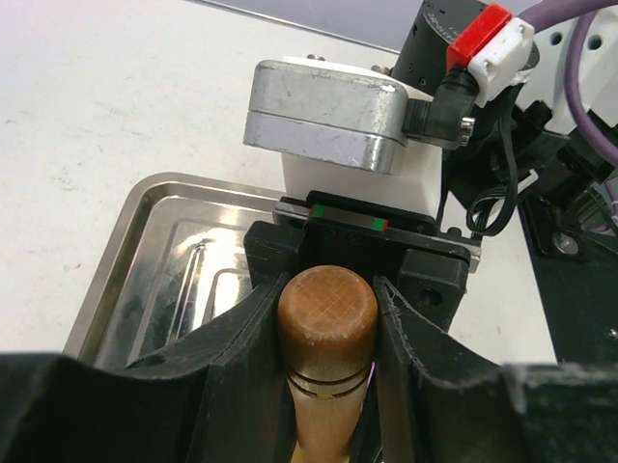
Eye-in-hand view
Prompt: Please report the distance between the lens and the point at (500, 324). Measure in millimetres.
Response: 383mm

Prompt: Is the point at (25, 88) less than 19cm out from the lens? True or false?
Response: false

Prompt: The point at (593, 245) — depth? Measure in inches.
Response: 18.1in

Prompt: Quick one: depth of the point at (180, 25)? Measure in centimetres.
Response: 54.4cm

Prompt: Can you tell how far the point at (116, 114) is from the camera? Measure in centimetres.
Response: 44.0cm

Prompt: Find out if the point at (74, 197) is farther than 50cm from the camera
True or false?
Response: false

